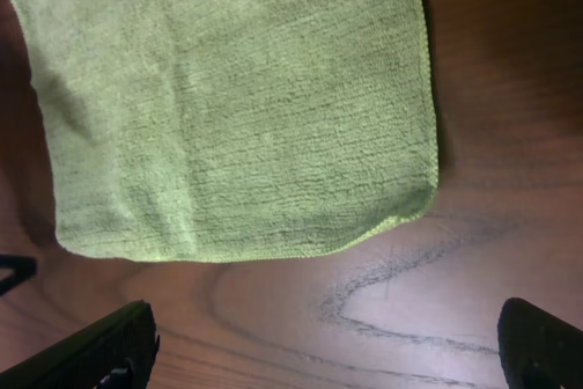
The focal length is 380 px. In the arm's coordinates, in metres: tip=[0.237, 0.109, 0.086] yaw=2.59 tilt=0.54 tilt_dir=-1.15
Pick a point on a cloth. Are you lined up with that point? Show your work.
Cloth: pixel (236, 97)
Going straight down, the gripper lands at: (412, 237)
Error right in the picture ≈ -0.103 m
Error up in the picture ≈ 0.070 m
Picture right, in the arm's axes = (cos(yaw), sin(yaw)) = (cos(2.59), sin(2.59)) = (-0.852, 0.524)
Picture up, in the arm's axes = (-sin(yaw), cos(yaw)) = (-0.524, -0.852)
Move = error right × picture right + error up × picture up = -0.103 × (-0.852, 0.524) + 0.070 × (-0.524, -0.852) = (0.051, -0.114) m
Target = tip + move = (0.237, 0.109) + (0.051, -0.114) = (0.288, -0.005) m
Length of the move = √(0.051² + (-0.114)²) = 0.125 m
Lined up (within 0.02 m)? 0.125 ≥ 0.02, so no
